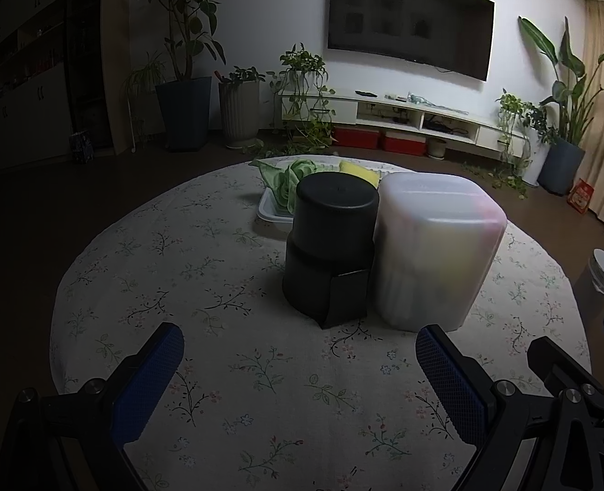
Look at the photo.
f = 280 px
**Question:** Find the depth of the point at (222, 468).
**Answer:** 5.7 inches

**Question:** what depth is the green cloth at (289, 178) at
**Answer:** 13.9 inches

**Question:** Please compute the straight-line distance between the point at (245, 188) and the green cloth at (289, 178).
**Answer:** 5.1 inches

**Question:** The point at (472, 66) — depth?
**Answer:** 63.6 inches

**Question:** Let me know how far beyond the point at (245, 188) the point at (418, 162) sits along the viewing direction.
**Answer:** 56.3 inches

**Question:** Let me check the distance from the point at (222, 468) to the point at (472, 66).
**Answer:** 101.4 inches

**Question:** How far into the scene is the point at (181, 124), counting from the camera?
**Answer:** 68.6 inches

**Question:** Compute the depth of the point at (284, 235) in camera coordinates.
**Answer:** 14.0 inches

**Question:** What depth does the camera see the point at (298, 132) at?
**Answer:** 71.1 inches

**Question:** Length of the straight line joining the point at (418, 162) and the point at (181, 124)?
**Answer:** 68.0 inches

